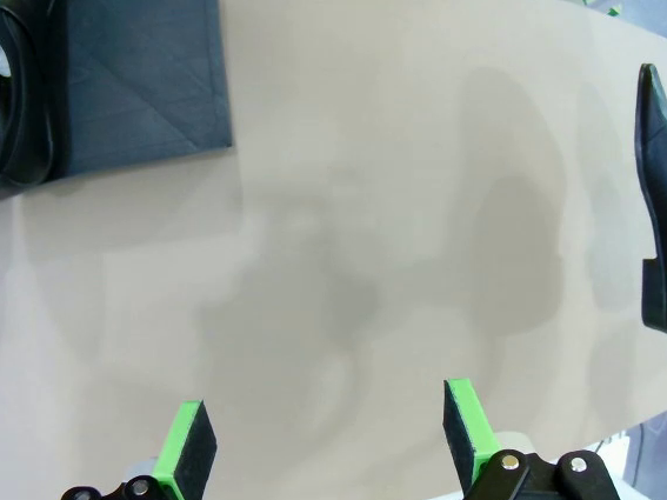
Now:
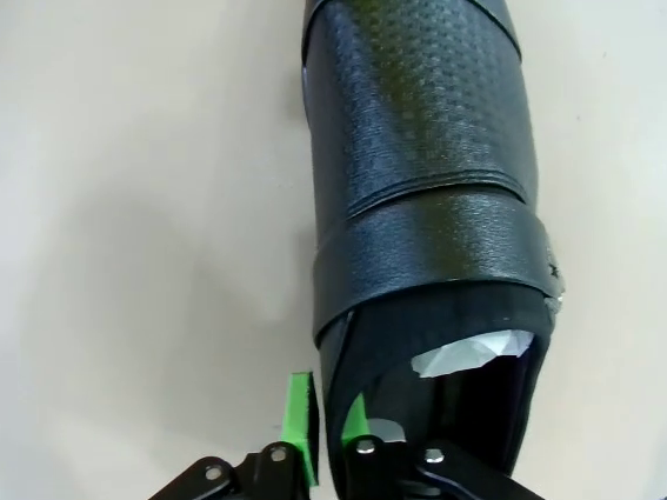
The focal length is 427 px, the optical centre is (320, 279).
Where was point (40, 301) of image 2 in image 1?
[304, 325]
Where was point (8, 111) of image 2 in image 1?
[292, 217]
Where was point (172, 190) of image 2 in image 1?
[388, 263]
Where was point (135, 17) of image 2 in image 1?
[368, 179]
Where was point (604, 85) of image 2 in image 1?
[553, 205]
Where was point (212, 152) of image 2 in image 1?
[406, 246]
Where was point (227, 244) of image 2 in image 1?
[412, 288]
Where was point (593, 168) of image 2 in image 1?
[551, 243]
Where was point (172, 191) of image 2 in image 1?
[388, 264]
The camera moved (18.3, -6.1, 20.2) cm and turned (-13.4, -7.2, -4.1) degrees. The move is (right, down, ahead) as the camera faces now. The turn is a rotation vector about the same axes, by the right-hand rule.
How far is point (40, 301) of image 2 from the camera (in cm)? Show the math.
In image 1: (304, 325)
Lens distortion: too large to triangulate
Estimated depth ≈ 19.1 cm
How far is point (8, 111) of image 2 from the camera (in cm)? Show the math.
In image 1: (292, 217)
Lens distortion: too large to triangulate
Estimated depth ≈ 15.9 cm
